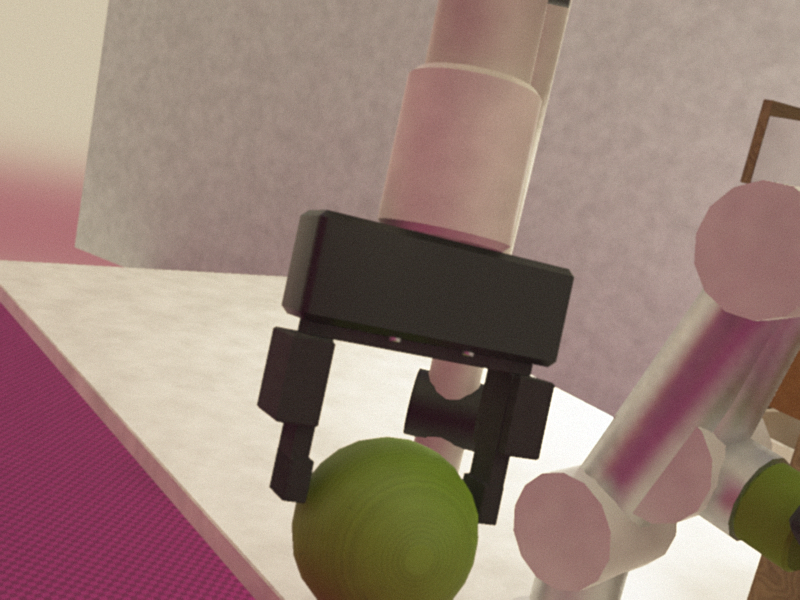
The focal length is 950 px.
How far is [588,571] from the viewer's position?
2.454 ft

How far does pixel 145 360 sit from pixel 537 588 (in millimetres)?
779

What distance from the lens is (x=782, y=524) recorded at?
67.5 centimetres

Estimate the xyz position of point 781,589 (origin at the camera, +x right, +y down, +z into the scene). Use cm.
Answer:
(37.1, 28.2, 92.4)

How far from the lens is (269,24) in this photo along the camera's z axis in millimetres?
4565

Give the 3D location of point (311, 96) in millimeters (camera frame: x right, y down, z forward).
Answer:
(-415, -955, 4457)

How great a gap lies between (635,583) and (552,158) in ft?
9.677

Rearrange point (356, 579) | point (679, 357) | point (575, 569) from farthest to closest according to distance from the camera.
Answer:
point (575, 569), point (679, 357), point (356, 579)

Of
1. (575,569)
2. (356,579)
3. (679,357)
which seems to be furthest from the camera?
(575,569)

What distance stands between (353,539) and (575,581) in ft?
1.461

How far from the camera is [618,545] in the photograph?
0.743 meters

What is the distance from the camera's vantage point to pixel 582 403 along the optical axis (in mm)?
1653

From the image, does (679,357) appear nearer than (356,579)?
No

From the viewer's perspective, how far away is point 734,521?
0.706 meters

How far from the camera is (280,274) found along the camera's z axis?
463.5 centimetres

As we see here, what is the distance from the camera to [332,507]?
0.369 metres

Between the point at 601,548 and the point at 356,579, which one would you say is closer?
the point at 356,579

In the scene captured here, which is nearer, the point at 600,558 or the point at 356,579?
the point at 356,579

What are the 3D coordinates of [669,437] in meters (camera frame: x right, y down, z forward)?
(0.205, 0.104, 0.721)

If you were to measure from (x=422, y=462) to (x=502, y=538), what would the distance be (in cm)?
72.0

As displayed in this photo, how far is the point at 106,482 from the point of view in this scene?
2.728m

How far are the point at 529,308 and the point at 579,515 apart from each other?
1.305ft

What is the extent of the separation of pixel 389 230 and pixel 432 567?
0.435 ft
